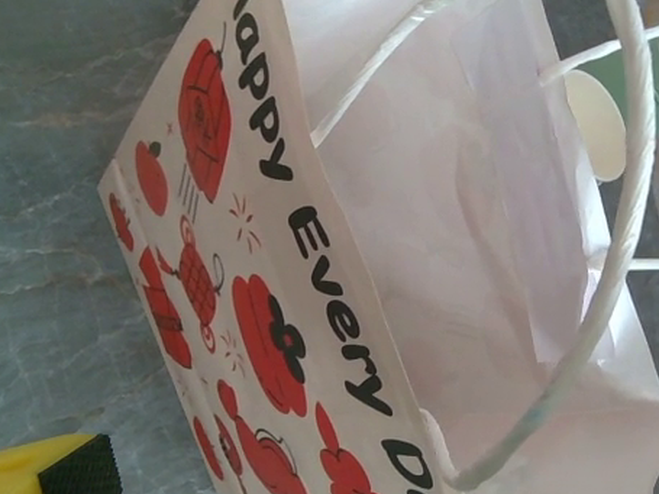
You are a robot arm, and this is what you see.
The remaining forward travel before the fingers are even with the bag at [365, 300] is 6.3 centimeters.
